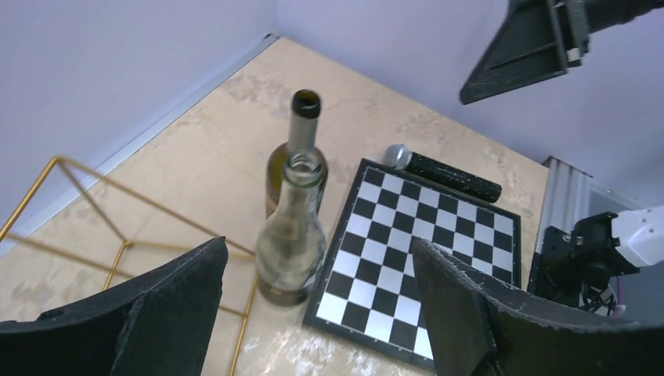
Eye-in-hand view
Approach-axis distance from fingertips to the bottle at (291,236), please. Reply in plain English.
To be level with the bottle at (291,236), the gripper must still advance 10 cm.
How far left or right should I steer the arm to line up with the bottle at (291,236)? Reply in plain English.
The side offset from the fingertips to the bottle at (291,236) works out to 4 cm to the left.
